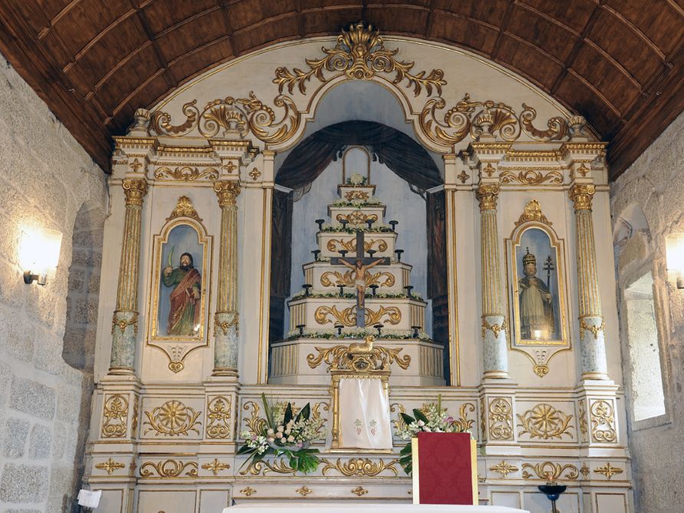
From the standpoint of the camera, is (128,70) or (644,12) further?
(128,70)

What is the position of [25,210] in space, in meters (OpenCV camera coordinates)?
(-3.03, -0.44, 8.09)

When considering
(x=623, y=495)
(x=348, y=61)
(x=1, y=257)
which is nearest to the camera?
(x=1, y=257)

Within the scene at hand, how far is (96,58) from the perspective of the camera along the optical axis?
30.8ft

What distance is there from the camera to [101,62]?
9510 millimetres

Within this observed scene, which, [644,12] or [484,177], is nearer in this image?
[644,12]

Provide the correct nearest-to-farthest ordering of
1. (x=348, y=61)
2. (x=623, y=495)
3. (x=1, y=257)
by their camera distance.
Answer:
(x=1, y=257)
(x=623, y=495)
(x=348, y=61)

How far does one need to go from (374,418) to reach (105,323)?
3.44 metres

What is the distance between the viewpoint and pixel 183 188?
35.4ft

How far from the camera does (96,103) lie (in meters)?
9.92

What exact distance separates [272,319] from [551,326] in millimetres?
3535

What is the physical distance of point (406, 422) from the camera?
31.8 feet

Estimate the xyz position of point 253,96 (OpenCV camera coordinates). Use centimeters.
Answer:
(-116, -211, 1107)

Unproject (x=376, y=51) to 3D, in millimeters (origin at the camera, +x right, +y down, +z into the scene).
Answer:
(459, -2735, 11188)

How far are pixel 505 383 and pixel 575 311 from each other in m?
1.34

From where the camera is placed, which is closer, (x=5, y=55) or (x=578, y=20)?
(x=5, y=55)

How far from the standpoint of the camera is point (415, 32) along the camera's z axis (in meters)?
11.2

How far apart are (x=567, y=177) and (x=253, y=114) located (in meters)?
4.16

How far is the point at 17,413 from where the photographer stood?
7.79m

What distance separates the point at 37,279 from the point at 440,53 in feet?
20.0

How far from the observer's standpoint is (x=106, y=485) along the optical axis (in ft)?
30.3

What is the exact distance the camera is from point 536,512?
9.45 meters

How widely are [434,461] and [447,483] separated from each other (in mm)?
208
